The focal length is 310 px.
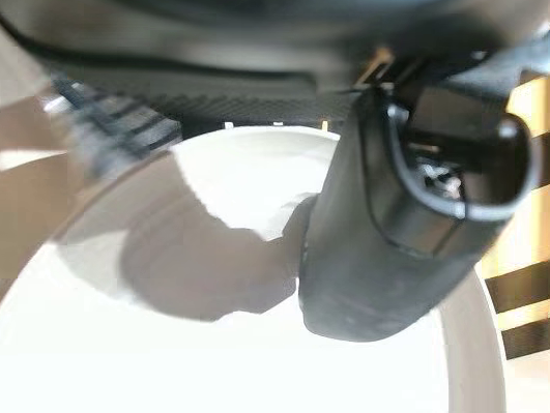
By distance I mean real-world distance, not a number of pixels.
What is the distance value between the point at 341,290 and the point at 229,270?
0.05 meters

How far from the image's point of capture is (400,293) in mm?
66

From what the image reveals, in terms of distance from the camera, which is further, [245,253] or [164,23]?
[245,253]

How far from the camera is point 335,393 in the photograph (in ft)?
0.38

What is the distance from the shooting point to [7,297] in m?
0.09

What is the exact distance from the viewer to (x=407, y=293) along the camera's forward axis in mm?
65

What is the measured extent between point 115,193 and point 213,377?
0.07 meters

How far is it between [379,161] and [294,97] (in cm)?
2.2

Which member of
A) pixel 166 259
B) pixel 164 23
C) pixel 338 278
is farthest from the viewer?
pixel 166 259

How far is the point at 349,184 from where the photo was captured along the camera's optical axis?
60mm

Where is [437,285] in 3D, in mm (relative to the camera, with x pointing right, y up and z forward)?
(33, -16, 61)

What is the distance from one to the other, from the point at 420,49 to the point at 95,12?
5.0 centimetres

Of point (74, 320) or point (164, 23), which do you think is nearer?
point (164, 23)

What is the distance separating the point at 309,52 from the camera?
0.169ft

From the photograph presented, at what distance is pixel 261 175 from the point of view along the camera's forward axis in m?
0.12

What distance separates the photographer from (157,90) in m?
0.06

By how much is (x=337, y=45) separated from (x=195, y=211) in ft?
0.25

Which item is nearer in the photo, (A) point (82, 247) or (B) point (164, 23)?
(B) point (164, 23)

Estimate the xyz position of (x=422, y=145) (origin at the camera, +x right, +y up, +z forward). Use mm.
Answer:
(25, 10, 53)

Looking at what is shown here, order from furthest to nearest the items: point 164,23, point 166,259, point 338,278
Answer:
point 166,259 > point 338,278 > point 164,23

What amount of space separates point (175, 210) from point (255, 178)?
3.1cm

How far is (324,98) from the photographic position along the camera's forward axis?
0.06 metres

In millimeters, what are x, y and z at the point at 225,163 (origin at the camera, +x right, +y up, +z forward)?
(-17, 15, 112)
